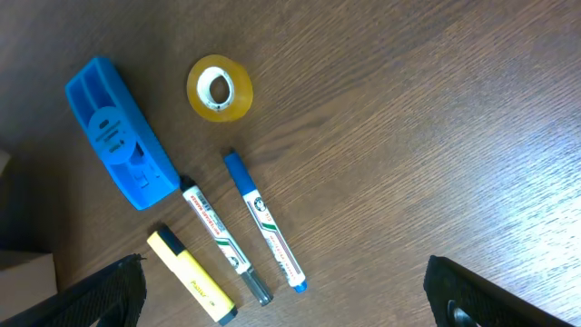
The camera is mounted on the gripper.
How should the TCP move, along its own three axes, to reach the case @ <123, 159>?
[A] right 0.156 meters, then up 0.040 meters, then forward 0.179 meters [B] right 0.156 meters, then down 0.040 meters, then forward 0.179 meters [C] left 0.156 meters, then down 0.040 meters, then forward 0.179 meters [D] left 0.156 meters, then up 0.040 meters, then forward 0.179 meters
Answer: C
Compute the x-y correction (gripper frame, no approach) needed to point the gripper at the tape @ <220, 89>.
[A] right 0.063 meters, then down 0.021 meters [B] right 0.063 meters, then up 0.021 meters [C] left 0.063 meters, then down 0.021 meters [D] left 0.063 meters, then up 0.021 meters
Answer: D
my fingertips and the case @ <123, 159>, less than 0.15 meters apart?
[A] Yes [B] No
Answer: B
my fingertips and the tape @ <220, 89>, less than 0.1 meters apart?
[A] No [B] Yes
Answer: A
